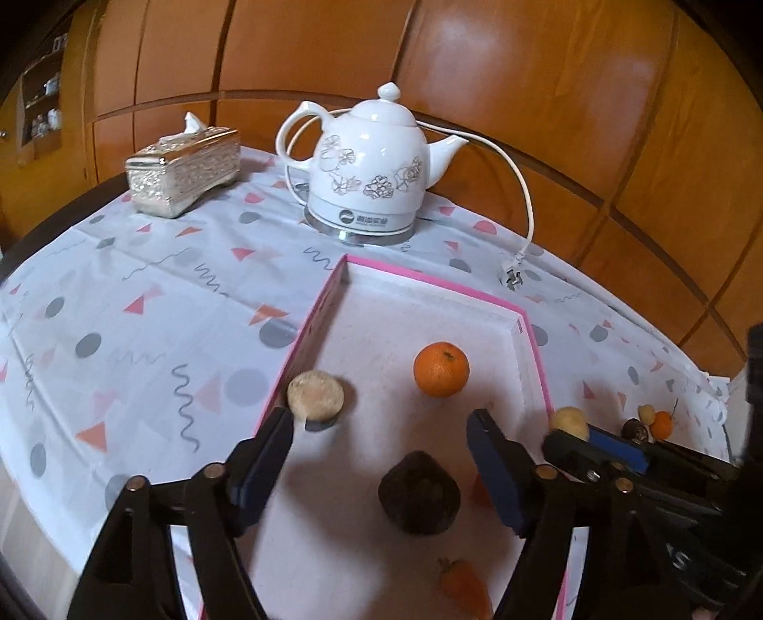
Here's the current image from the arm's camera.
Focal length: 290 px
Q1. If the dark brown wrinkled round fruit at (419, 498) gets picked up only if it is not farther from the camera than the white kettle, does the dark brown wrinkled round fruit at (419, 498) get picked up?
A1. Yes.

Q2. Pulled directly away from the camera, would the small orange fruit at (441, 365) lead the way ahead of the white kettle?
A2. No.

